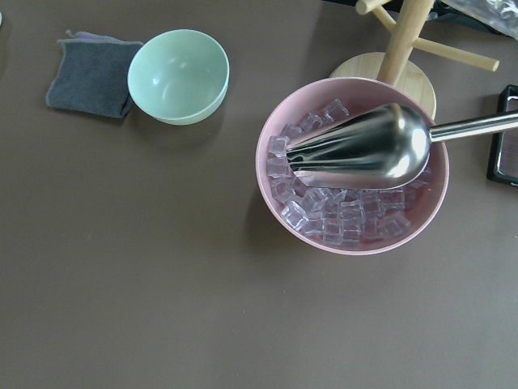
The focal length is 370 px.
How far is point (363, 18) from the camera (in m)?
0.55
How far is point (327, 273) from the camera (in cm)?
45.2
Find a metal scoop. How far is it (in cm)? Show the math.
Location: (378, 150)
Edge pixels: (388, 104), (419, 174)
Apparent span = sqrt((419 - 388)**2 + (174 - 104)**2) = 77 px
Actual span ~ 7.8 cm
Depth = focal length * actual span / apparent span = 370 * 7.8 / 77 = 37.5 cm
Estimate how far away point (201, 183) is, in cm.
49.9
